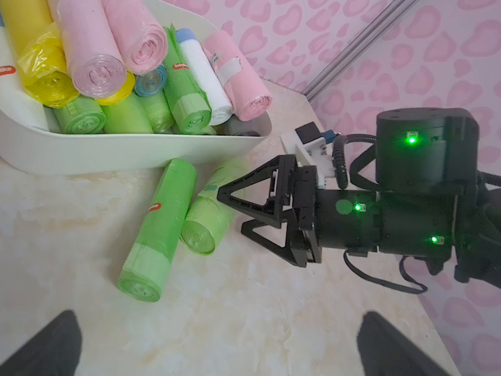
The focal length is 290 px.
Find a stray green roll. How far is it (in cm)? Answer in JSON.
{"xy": [146, 266], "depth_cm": 25.3}
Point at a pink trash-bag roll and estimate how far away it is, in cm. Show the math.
Pixel: (92, 53)
Edges: (60, 35), (106, 19)
Size in the image = √((106 − 60)² + (35 − 19)²) = 49 px
Physical size ≈ 4.2 cm
Depth = focal length × physical size / size in the image = 290 × 4.2 / 49 = 24.9 cm
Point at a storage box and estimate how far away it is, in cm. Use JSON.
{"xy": [35, 151], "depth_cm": 23.8}
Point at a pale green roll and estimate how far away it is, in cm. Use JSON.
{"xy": [155, 103], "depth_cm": 36.5}
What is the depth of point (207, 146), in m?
0.36
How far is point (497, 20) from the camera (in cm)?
58.2
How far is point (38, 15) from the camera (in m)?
0.28
